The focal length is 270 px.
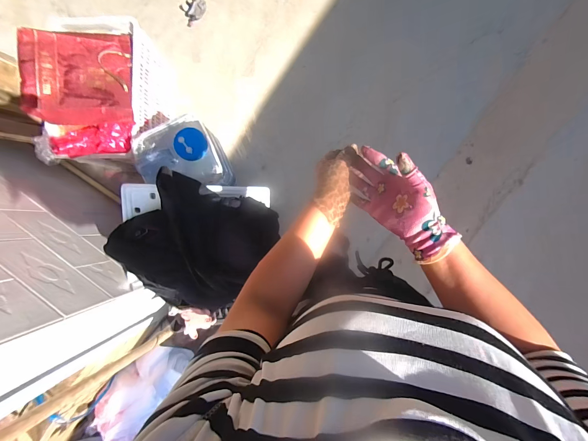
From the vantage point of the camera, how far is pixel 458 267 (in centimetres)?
36.0

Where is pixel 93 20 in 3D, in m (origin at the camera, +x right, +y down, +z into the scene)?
(-0.772, -0.768, 1.046)

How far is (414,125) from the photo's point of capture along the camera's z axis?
139.7 centimetres

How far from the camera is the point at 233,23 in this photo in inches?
50.20

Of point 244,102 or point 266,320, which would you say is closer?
point 266,320

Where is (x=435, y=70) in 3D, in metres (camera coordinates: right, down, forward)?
(0.676, -0.714, 1.295)

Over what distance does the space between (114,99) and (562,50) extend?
1900 mm

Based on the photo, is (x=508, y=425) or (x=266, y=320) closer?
(x=508, y=425)

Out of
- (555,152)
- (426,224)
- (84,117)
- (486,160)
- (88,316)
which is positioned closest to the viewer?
(426,224)

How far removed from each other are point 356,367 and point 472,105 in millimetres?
1456

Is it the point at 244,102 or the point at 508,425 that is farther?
the point at 244,102

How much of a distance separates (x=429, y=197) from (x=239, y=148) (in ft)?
3.441

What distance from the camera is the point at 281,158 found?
4.451 feet

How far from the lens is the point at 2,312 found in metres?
0.509

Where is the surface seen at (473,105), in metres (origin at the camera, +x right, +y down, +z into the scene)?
(0.823, -0.525, 1.246)

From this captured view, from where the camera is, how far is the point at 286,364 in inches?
7.79

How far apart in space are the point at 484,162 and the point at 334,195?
3.846ft

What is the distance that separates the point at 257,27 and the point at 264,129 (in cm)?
47.6

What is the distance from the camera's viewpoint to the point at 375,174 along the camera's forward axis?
44.9 cm

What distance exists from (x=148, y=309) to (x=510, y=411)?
3.557 ft

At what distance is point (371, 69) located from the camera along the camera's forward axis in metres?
1.377

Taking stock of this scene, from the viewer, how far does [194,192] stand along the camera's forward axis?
74.5cm

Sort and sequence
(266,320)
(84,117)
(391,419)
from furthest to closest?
(84,117) > (266,320) > (391,419)
